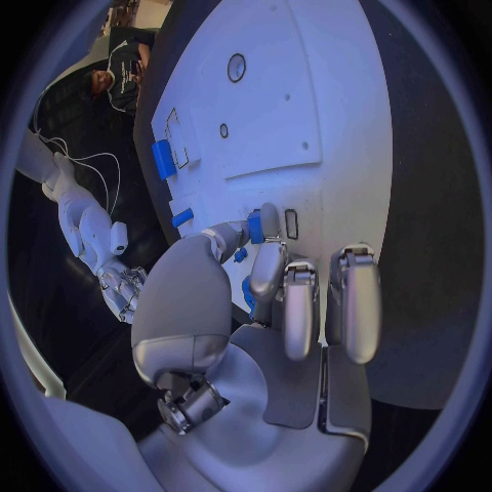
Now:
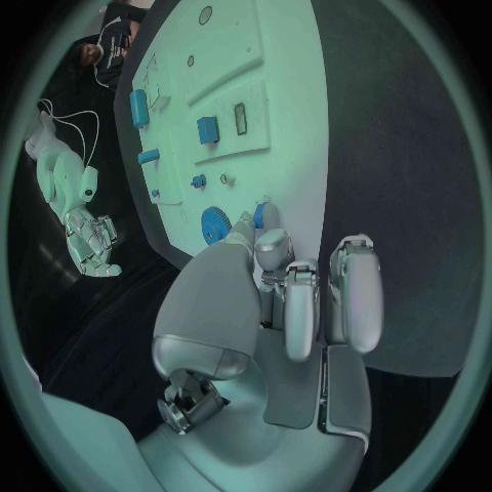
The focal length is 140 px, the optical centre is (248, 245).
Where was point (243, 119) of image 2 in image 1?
[294, 224]
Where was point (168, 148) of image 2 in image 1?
[203, 210]
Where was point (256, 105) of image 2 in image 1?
[311, 216]
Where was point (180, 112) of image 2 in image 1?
[215, 181]
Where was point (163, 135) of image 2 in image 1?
[196, 198]
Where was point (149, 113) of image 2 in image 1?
[175, 165]
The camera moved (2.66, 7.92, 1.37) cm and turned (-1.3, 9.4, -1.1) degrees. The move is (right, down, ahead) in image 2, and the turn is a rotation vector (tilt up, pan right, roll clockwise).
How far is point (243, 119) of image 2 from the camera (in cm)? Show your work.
In image 1: (294, 224)
Lens distortion: too large to triangulate
Estimated depth ≈ 11.1 cm
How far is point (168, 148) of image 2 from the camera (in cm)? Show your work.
In image 1: (203, 210)
Lens distortion: too large to triangulate
Estimated depth ≈ 18.9 cm
